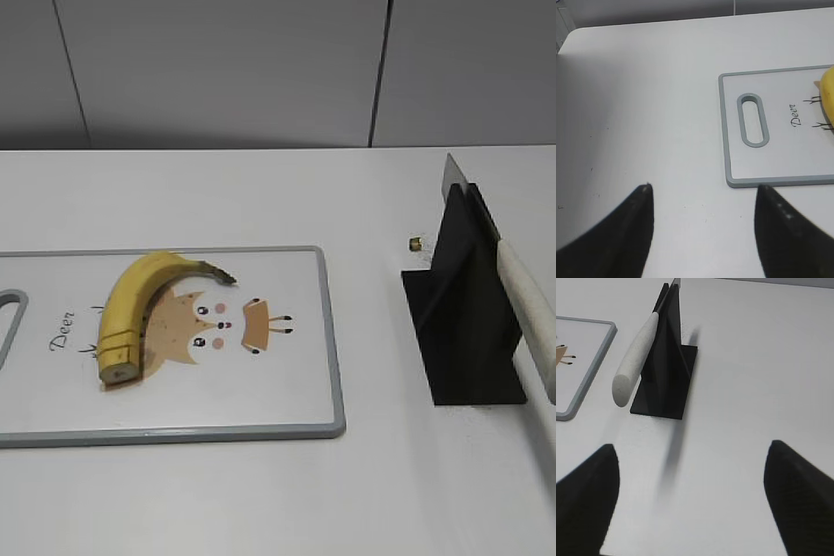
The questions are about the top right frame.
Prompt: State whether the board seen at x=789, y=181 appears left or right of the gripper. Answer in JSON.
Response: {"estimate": "right"}

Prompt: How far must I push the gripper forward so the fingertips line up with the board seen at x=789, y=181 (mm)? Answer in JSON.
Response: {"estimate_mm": 224}

